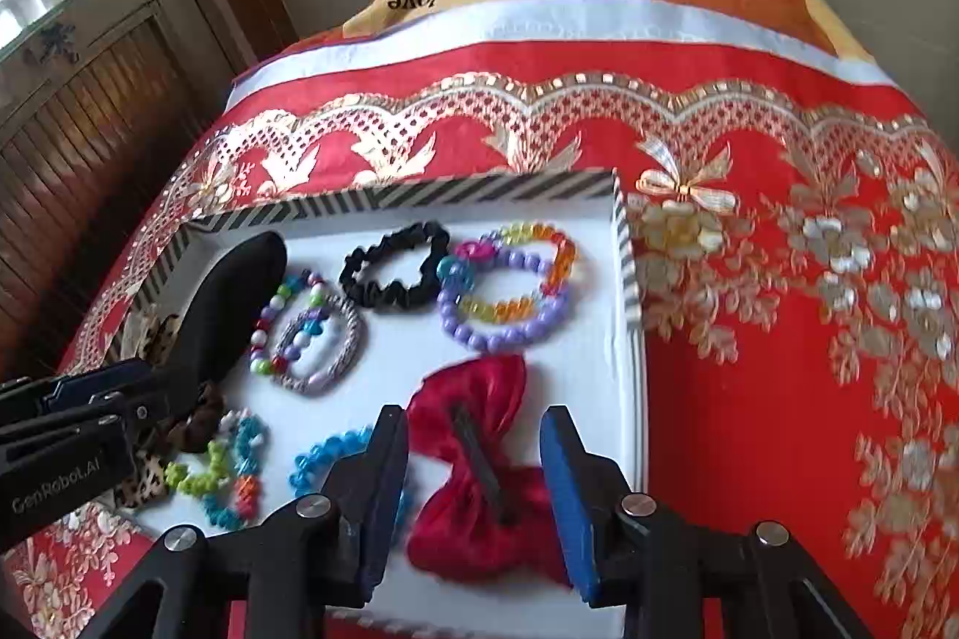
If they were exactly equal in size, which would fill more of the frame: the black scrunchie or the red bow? The red bow
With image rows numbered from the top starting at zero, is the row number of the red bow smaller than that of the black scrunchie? No
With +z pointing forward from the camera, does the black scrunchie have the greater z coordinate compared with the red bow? Yes
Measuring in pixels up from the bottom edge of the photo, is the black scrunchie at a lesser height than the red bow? No
